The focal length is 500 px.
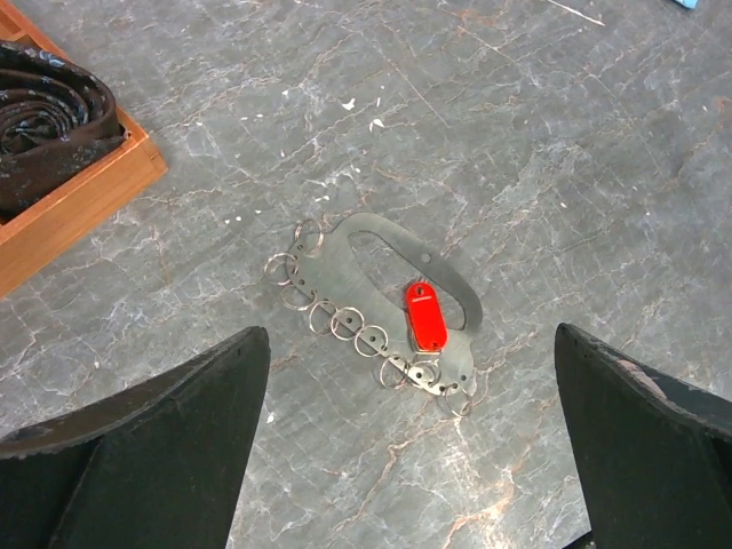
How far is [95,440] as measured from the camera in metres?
0.074

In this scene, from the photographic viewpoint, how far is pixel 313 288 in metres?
0.334

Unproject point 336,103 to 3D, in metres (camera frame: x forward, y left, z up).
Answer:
(0.368, 0.021, 0.126)

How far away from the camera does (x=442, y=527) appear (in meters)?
0.316

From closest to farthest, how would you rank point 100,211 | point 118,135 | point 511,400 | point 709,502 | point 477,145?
point 709,502 < point 118,135 < point 100,211 < point 511,400 < point 477,145

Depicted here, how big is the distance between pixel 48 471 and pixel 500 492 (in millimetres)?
318

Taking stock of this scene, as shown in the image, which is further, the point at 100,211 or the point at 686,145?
the point at 686,145

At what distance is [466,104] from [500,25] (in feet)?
0.282

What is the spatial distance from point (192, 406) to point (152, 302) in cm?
23.9

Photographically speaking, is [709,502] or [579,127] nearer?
[709,502]

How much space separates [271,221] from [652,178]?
1.040 feet

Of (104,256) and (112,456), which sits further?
(104,256)

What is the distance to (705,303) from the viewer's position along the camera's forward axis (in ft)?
1.252

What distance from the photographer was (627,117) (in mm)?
408

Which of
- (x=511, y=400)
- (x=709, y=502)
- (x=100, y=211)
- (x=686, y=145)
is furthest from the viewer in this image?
(x=686, y=145)

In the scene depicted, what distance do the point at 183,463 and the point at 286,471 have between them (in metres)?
0.230

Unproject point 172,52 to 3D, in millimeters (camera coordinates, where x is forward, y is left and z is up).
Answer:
(357, 134, 155)

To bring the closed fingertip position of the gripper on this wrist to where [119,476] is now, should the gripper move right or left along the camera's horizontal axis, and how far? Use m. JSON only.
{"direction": "left", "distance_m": 0.050}

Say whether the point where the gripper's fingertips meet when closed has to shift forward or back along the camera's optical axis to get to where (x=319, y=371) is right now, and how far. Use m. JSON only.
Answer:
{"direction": "forward", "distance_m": 0.178}

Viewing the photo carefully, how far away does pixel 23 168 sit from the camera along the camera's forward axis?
0.832 feet

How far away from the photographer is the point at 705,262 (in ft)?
1.279

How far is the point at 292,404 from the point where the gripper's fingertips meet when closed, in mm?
192

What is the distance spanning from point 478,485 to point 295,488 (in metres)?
0.120

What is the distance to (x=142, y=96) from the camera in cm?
34.7

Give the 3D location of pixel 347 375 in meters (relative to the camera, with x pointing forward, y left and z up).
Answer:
(0.328, 0.012, -0.067)

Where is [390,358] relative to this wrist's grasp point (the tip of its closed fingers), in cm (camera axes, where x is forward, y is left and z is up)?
(18.4, -0.4, -3.8)

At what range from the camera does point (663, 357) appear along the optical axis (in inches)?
14.38
